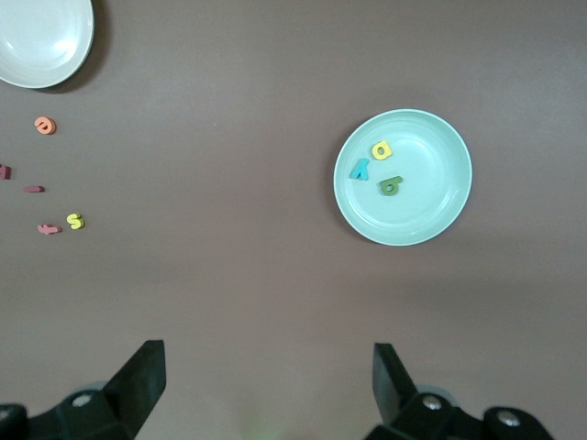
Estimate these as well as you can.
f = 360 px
depth of pixel (55, 230) (metres) = 0.58
pixel (552, 65) z-depth (metres) = 0.49
sensor-to-pixel (334, 412) distance (metres) = 0.64
pixel (473, 394) distance from viewpoint (metres) = 0.61
pixel (382, 242) camera distance (metres) = 0.54
range to pixel (403, 71) (metres) = 0.51
spatial distance pixel (55, 230) to pixel (403, 71) (metres) = 0.60
pixel (250, 40) distance from lens (metres) = 0.51
